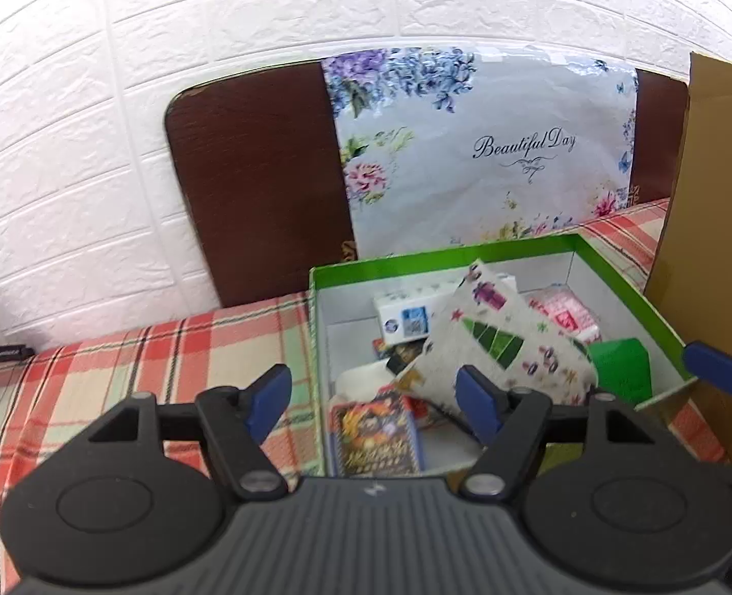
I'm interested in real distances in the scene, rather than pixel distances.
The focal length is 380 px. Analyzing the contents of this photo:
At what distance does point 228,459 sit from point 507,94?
43.9cm

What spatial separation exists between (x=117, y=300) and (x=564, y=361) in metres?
0.462

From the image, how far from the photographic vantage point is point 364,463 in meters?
0.225

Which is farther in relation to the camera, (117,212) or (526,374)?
(117,212)

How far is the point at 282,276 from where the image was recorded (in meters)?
0.420

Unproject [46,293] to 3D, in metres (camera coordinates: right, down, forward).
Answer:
(-0.402, 0.000, 0.352)

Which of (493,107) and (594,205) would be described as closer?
(493,107)

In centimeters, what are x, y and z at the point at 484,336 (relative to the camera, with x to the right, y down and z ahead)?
(7.2, 2.4, 22.5)

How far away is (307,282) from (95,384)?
0.889ft

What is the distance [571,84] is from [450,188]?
0.726ft

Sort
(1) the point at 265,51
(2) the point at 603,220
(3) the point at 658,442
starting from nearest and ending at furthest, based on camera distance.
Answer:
(3) the point at 658,442, (1) the point at 265,51, (2) the point at 603,220

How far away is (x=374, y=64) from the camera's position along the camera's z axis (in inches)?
12.51

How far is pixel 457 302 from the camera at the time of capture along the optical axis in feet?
0.811

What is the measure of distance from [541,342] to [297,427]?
18.6cm

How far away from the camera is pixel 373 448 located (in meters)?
0.231

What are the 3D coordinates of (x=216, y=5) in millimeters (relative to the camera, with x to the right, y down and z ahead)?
(-143, -271, 257)

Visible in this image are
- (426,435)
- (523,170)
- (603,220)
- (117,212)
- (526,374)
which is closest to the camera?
(526,374)

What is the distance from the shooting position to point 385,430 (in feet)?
0.777

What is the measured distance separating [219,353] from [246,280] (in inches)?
3.67

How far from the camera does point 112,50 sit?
0.245 metres

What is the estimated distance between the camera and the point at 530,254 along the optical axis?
0.348m

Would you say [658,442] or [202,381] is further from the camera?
[202,381]

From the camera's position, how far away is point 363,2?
294 mm
